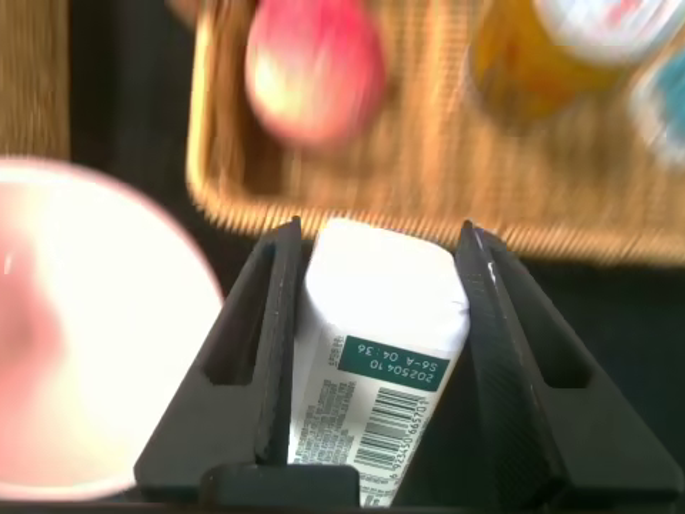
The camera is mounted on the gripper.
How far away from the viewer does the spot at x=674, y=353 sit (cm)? 26.0
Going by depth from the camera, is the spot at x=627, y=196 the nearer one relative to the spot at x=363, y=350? no
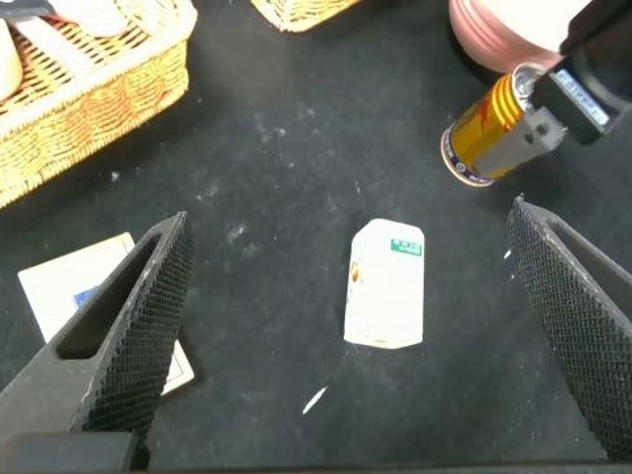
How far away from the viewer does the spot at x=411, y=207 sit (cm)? 35.3
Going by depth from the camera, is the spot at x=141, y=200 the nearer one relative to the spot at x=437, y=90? yes
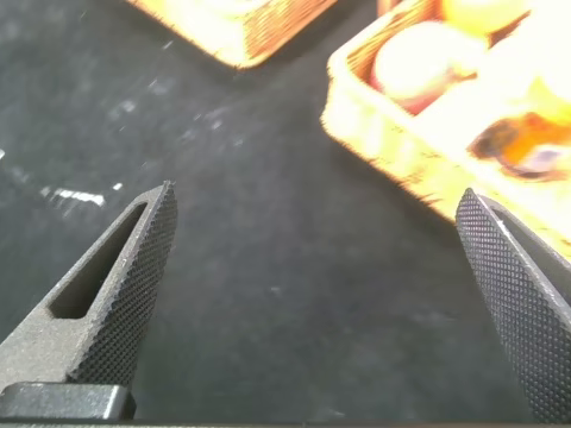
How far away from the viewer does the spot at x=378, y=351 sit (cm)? 27.5
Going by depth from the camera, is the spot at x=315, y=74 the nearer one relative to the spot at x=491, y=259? no
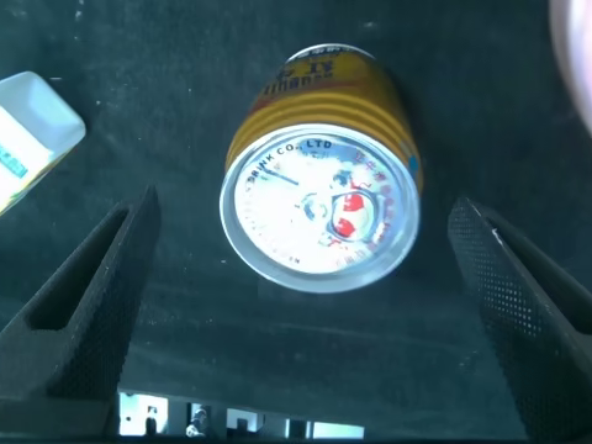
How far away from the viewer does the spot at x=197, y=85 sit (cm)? 19.0
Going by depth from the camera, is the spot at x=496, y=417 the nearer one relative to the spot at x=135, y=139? no
